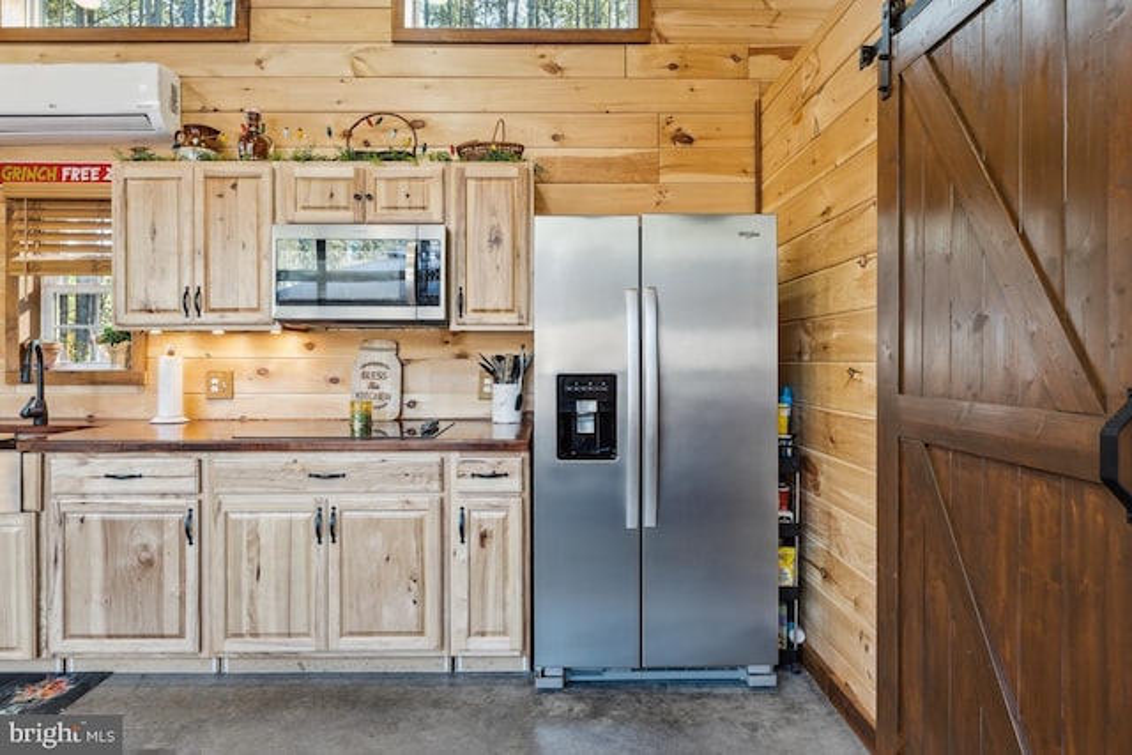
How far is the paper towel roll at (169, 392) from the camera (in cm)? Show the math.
Endpoints: (169, 352), (169, 424)
Actual size ≈ 32.0 cm
Apparent size = 424 − 352 = 72 px
Focal length ≈ 670 px
Distance = focal length × actual size ÷ apparent size = 670 × 32.0 ÷ 72 = 297.8 cm
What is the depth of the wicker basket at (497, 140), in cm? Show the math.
Endpoints: (455, 147), (524, 147)
Actual size ≈ 29.9 cm
Apparent size = 524 − 455 = 69 px
Distance = focal length × actual size ÷ apparent size = 670 × 29.9 ÷ 69 = 290.3 cm
